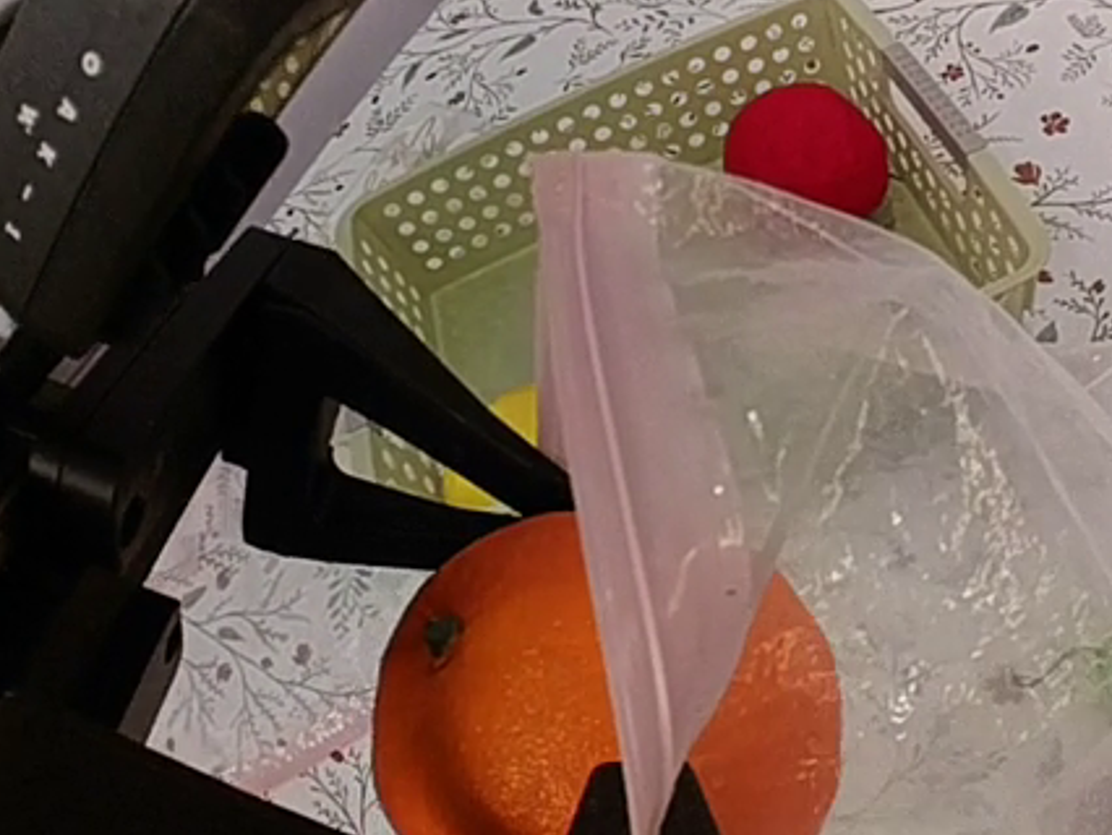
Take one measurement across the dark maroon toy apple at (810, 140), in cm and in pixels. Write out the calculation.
Physical span: about 7.3 cm
Endpoints: (737, 115), (885, 166)
Span in the image = sqrt((885 - 737)^2 + (166 - 115)^2) = 157 px
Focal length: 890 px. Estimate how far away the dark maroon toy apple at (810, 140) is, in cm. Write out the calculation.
Distance from the camera = focal length * physical span / span in the image = 890 * 7.3 / 157 = 41.4 cm
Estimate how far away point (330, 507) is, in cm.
17.1
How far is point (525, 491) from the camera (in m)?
0.159
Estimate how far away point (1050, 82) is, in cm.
44.9
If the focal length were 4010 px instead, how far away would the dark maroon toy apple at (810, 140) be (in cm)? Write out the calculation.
Distance from the camera = focal length * physical span / span in the image = 4010 * 7.3 / 157 = 186.5 cm
